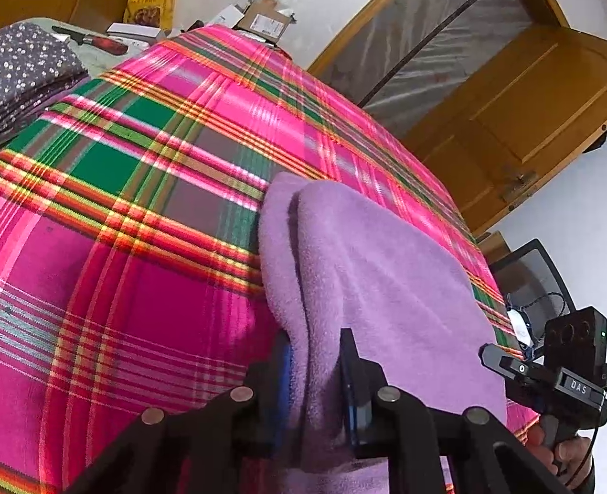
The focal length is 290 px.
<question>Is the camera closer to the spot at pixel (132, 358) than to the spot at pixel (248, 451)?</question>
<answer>Nope.</answer>
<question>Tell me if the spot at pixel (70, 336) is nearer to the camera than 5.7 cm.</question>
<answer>Nope.</answer>
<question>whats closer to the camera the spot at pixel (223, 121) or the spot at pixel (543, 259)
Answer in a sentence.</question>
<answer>The nearer one is the spot at pixel (223, 121).</answer>
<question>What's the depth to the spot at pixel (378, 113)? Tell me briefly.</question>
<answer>Approximately 172.7 cm.</answer>
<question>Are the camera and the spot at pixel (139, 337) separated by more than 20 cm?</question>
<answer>Nope.</answer>
